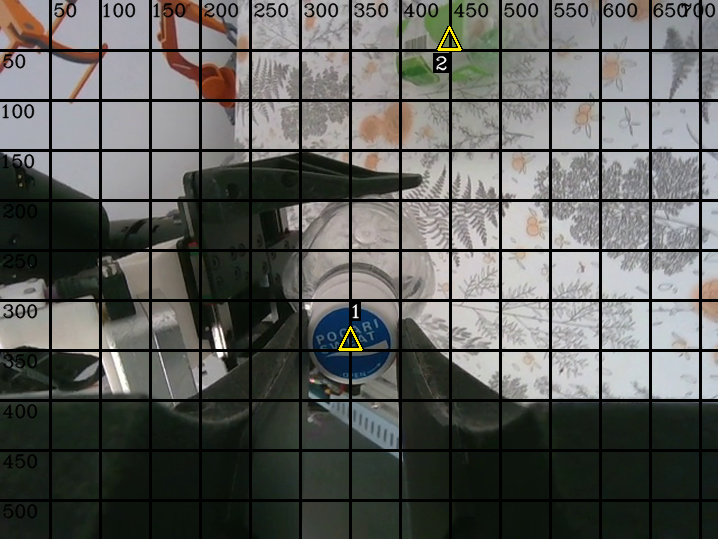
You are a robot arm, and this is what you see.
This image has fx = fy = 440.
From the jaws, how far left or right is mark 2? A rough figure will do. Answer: right by 73 mm
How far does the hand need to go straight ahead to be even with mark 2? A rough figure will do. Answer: about 297 mm
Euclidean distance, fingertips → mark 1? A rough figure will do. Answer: about 15 mm
